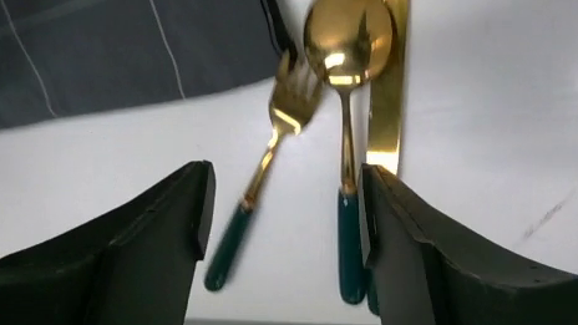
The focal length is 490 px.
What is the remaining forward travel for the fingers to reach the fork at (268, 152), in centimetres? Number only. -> 7.3
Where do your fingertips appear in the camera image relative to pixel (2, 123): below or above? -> below
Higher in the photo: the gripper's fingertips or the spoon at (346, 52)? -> the spoon at (346, 52)
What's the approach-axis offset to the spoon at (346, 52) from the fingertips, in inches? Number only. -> 3.1
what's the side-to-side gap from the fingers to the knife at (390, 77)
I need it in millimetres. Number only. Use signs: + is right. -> 45
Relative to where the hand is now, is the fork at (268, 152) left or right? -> left
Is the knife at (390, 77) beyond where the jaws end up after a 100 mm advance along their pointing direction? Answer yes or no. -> no
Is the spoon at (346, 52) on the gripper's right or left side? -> right
